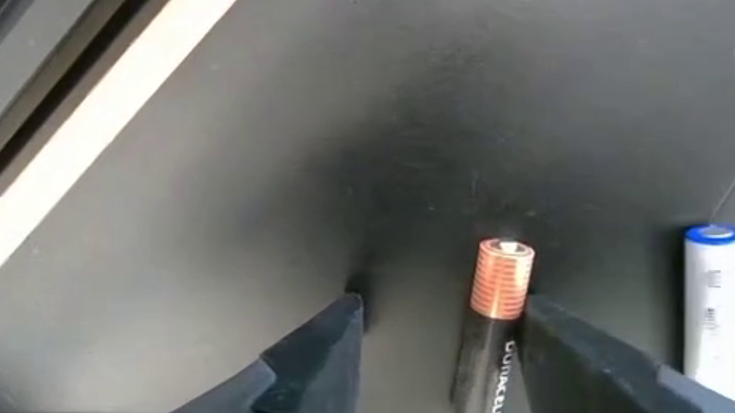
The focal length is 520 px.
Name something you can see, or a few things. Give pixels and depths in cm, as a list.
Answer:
- copper-topped battery (494, 339): 9.9 cm

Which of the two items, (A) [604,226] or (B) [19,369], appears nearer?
(A) [604,226]

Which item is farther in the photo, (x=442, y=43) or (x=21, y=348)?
(x=21, y=348)

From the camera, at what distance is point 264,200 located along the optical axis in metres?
0.098

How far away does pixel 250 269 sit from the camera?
10.3cm

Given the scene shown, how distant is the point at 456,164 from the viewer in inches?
3.68

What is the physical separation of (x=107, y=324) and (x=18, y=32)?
5.8 cm

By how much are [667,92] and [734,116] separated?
13 millimetres

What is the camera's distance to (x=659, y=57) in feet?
0.274

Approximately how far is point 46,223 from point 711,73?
0.413 ft

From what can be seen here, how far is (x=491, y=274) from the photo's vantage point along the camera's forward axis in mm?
96

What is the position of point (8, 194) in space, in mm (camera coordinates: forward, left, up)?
(105, 71, 2)

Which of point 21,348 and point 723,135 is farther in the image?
point 21,348

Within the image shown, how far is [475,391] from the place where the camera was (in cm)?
10.2

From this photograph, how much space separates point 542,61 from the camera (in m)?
0.086

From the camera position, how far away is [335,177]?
9.6cm

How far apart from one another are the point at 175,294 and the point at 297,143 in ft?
0.136

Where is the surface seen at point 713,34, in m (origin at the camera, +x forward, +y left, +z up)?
(0.082, -0.056, 0.028)
